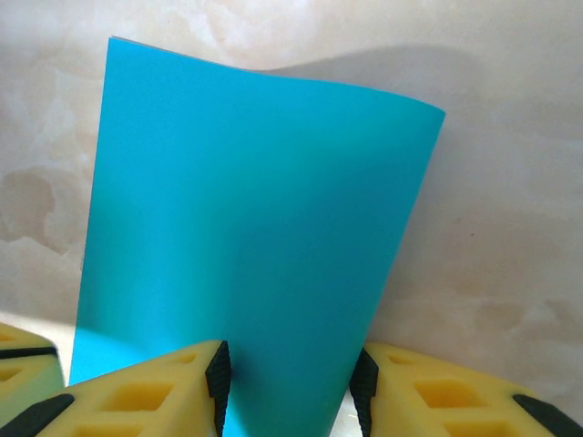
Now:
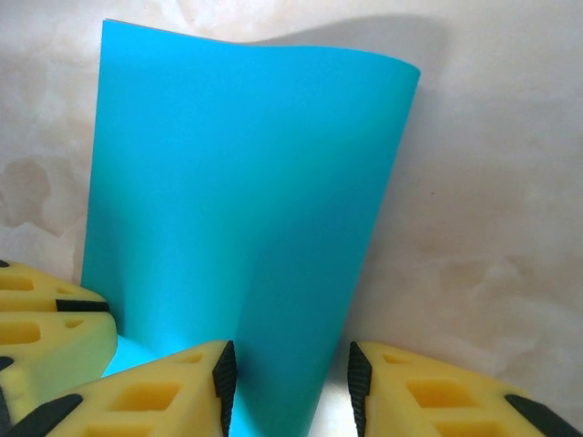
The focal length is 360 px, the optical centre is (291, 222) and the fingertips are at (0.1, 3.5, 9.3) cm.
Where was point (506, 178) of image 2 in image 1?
[548, 225]
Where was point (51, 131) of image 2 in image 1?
[57, 143]
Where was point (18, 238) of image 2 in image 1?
[15, 252]
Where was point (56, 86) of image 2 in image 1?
[66, 98]
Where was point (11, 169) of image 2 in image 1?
[10, 181]
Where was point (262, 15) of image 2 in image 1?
[300, 40]
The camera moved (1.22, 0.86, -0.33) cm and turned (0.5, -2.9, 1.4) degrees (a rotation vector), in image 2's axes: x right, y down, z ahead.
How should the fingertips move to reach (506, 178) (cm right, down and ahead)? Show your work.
Match in image 1: (548, 225)
Lens distortion: small
Without the rotation = (548, 225) rotated by (-0.5, 2.9, -1.4) degrees = (577, 222)
Disparity in x = 577 − 506 = 71 px
Pixels from centre = 577 − 291 = 286 px
Depth = (focal length × move right − pixels from centre × move ahead) / disparity = (360 × 1.22 − 286 × (-0.33)) / 71 = (439.2 − (-94.38)) / 71 = 533.58 / 71 = 7.5 cm
Right of the camera = (x − centre x) × depth / focal length = (506 − 291) × 7.5 / 360 = 4.5 cm
Down from the camera = (y − centre y) × depth / focal length = (178 − 222) × 7.5 / 360 = -0.9 cm
Offset = (right, down, depth) − fingertips = (4.5, -0.9, 7.5) − (0.1, 3.5, 9.3) = (4.4, -4.4, -1.8) cm
Between the fingers? no
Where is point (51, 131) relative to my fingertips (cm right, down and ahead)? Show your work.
Match in image 1: (57, 143)
Lens distortion: small
Without the rotation = (57, 143) rotated by (-0.5, 2.9, -1.4) degrees = (81, 154)
Disparity in x = 81 − 51 = 30 px
Pixels from centre = 81 − 291 = -210 px
Depth = (focal length × move right − pixels from centre × move ahead) / disparity = (360 × 1.22 − (-210) × (-0.33)) / 30 = (439.2 − 69.3) / 30 = 369.9 / 30 = 12.3 cm
Right of the camera = (x − centre x) × depth / focal length = (51 − 291) × 12.3 / 360 = -8.2 cm
Down from the camera = (y − centre y) × depth / focal length = (131 − 222) × 12.3 / 360 = -3.1 cm
Offset = (right, down, depth) − fingertips = (-8.2, -3.1, 12.3) − (0.1, 3.5, 9.3) = (-8.3, -6.6, 3.0) cm
Between the fingers? no
